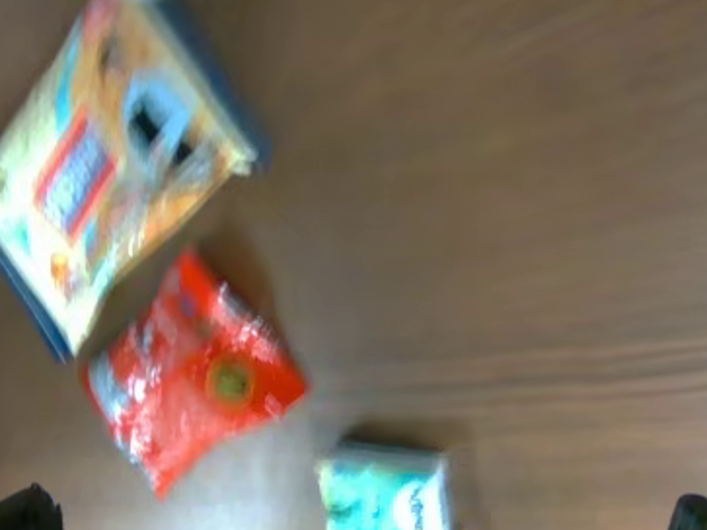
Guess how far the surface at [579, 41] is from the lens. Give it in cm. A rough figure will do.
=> 28 cm.
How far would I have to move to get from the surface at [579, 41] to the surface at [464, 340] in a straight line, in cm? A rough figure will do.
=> 16 cm.
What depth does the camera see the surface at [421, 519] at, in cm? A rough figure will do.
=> 35 cm.
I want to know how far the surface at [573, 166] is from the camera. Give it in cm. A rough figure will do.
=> 30 cm.
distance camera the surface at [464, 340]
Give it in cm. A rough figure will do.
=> 34 cm.
